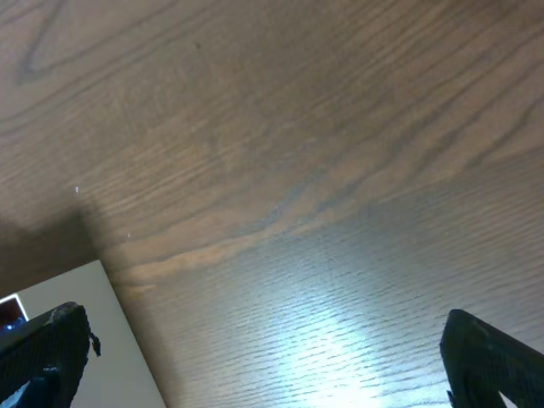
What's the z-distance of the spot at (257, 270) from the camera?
Depth: 31.9 centimeters.
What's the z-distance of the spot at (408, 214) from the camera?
Depth: 28.0 centimeters.
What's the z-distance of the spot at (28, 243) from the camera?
Depth: 38.5 centimeters.
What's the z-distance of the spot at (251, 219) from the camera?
Depth: 31.4 centimeters.
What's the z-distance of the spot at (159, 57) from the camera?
Depth: 31.5 centimeters.
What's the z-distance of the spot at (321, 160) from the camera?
Depth: 29.1 centimeters.
